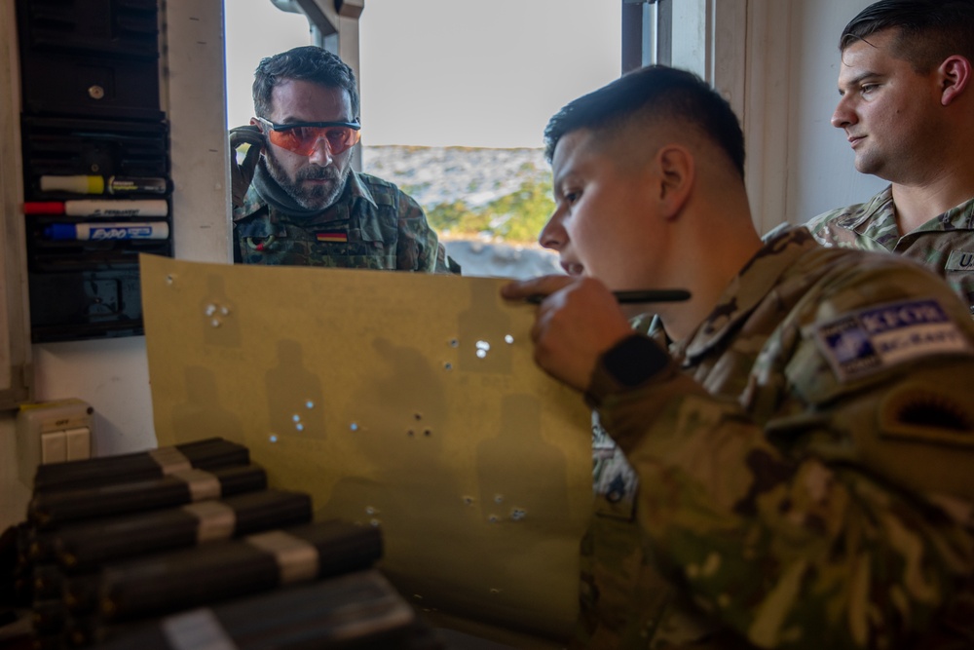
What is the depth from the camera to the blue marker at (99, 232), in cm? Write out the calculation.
Edges: (43, 233), (169, 230)
Actual span across the line of sight ≈ 18.2 cm
Apparent span = √((169 - 43)² + (233 - 230)²) = 126 px
Focal length ≈ 800 px
Distance = focal length × actual span / apparent span = 800 × 18.2 / 126 = 115.6 cm
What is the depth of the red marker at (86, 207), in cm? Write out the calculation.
Edges: (23, 208), (168, 208)
Actual span across the line of sight ≈ 20.9 cm
Apparent span = 168 - 23 = 145 px
Distance = focal length × actual span / apparent span = 800 × 20.9 / 145 = 115.3 cm
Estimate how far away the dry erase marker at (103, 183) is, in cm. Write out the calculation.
Edges: (39, 185), (167, 185)
Actual span across the line of sight ≈ 18.5 cm
Apparent span = 167 - 39 = 128 px
Distance = focal length × actual span / apparent span = 800 × 18.5 / 128 = 115.6 cm
